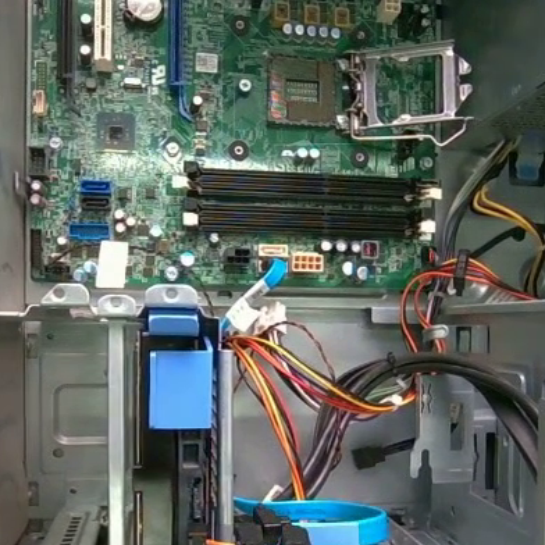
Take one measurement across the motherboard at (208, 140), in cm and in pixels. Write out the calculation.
Physical size ≈ 23.8 cm
Endpoints: (30, 139), (432, 142)
Apparent size = sqrt((432 - 30)^2 + (142 - 139)^2) = 402 px
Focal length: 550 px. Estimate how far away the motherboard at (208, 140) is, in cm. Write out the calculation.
Distance = focal length * physical size / apparent size = 550 * 23.8 / 402 = 32.6 cm
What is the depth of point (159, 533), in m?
0.186
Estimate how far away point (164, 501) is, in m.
0.186
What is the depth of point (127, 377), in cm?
18.8
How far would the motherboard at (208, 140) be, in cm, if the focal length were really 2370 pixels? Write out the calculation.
Distance = focal length * physical size / apparent size = 2370 * 23.8 / 402 = 140.3 cm
